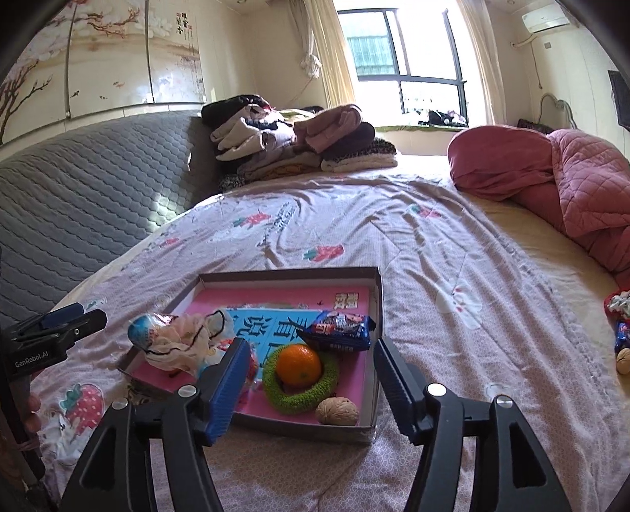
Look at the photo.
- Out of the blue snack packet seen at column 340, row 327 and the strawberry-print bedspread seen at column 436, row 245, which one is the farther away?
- the strawberry-print bedspread
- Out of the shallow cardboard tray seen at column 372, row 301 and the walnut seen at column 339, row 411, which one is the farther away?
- the shallow cardboard tray
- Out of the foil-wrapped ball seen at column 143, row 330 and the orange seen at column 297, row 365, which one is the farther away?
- the foil-wrapped ball
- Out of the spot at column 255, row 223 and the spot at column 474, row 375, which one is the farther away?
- the spot at column 255, row 223
